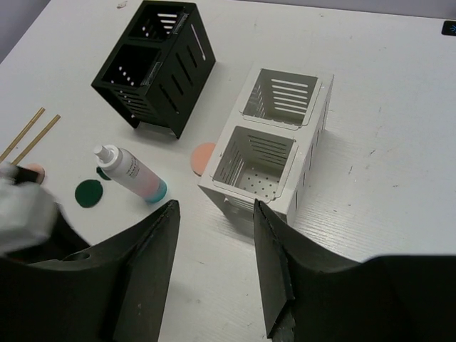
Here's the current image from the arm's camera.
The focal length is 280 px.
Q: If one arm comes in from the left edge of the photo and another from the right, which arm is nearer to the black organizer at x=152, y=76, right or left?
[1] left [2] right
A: [1] left
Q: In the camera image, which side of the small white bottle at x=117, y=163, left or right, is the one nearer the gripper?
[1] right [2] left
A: [1] right
